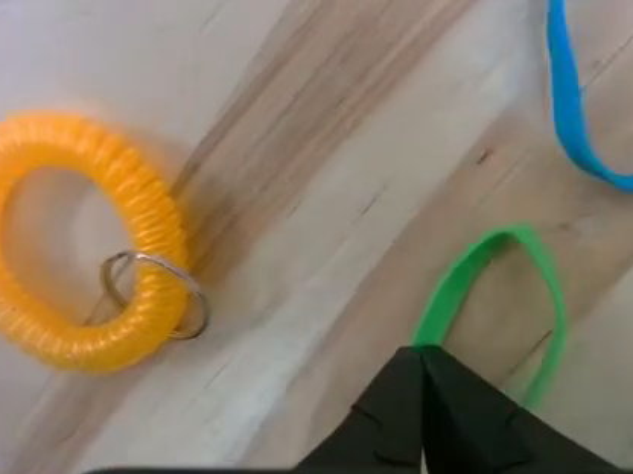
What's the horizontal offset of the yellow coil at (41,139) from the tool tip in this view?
74mm left
